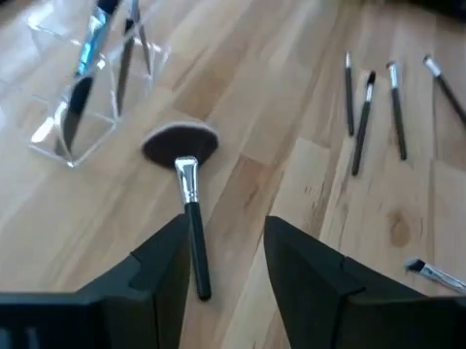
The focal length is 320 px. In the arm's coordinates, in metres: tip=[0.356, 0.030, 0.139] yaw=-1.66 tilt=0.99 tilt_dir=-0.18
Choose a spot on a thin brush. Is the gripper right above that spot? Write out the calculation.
Thin brush: pixel (415, 266)
Where the gripper would land: (192, 318)
Error right in the picture ≈ 0.177 m
Error up in the picture ≈ 0.042 m
Picture right, in the arm's axes = (cos(yaw), sin(yaw)) = (cos(-1.66), sin(-1.66)) = (-0.089, -0.996)
Picture up, in the arm's axes = (-sin(yaw), cos(yaw)) = (0.996, -0.089)
Move = error right · picture right + error up · picture up = 0.177 · (-0.089, -0.996) + 0.042 · (0.996, -0.089) = (0.026, -0.180) m
Target = tip + move = (0.356, 0.030) + (0.026, -0.180) = (0.382, -0.150) m
Length of the move = √(0.026² + (-0.180)²) = 0.182 m
Lined up (within 0.02 m)? 0.182 ≥ 0.02, so no
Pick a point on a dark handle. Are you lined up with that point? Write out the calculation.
Dark handle: pixel (201, 265)
Where the gripper would land: (192, 318)
Error right in the picture ≈ 0.004 m
Error up in the picture ≈ 0.034 m
Picture right, in the arm's axes = (cos(yaw), sin(yaw)) = (cos(-1.66), sin(-1.66)) = (-0.089, -0.996)
Picture up, in the arm's axes = (-sin(yaw), cos(yaw)) = (0.996, -0.089)
Move = error right · picture right + error up · picture up = 0.004 · (-0.089, -0.996) + 0.034 · (0.996, -0.089) = (0.034, -0.007) m
Target = tip + move = (0.356, 0.030) + (0.034, -0.007) = (0.390, 0.023) m
Length of the move = √(0.034² + (-0.007)²) = 0.035 m
Lined up (within 0.02 m)? 0.035 ≥ 0.02, so no
